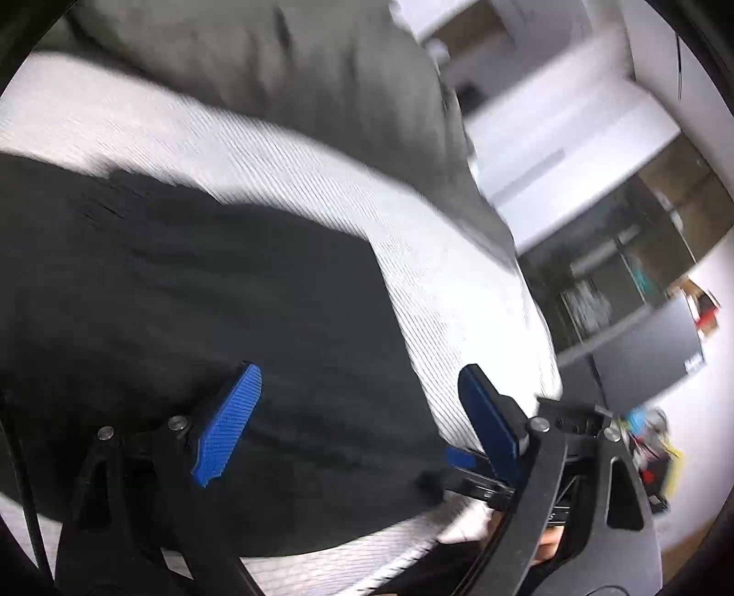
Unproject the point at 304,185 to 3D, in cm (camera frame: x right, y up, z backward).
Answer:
(-8.0, 15.1, -37.0)

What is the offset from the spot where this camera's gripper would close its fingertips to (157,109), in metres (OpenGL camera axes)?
(-0.261, 0.270, -0.101)

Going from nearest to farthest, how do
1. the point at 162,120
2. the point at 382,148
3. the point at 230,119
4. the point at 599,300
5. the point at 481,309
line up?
1. the point at 162,120
2. the point at 230,119
3. the point at 382,148
4. the point at 481,309
5. the point at 599,300

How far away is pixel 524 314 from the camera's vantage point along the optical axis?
0.832 metres

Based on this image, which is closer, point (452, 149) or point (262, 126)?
point (262, 126)

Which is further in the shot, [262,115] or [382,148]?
[382,148]

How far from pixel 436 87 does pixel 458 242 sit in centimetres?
39.1

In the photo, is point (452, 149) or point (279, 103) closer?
point (279, 103)

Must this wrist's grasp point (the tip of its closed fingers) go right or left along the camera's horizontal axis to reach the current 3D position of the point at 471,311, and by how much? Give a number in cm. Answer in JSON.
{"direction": "right", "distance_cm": 22.3}

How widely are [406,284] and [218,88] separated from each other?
41.3 centimetres

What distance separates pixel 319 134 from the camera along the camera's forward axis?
41.2cm

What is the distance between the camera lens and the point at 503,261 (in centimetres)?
88.3

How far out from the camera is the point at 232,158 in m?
0.298

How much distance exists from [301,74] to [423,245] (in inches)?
14.85

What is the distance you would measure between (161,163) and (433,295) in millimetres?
433

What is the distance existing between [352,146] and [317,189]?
0.129 m

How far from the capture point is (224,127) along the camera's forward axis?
1.022 feet

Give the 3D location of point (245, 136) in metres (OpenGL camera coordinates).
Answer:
(-0.165, 0.222, -0.333)

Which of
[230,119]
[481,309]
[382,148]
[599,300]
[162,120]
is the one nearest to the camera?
[162,120]

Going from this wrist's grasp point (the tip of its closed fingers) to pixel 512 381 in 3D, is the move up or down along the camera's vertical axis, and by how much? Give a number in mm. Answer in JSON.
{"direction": "down", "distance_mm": 155}

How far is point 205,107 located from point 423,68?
1.276ft

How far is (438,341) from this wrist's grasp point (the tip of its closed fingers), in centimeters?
30.2

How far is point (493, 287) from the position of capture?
728mm

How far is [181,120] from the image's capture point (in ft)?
0.845

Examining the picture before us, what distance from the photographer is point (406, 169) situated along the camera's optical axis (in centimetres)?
51.5

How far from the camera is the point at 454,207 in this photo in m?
0.678

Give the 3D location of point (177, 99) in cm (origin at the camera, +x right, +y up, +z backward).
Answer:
(-25.8, 27.3, -26.3)
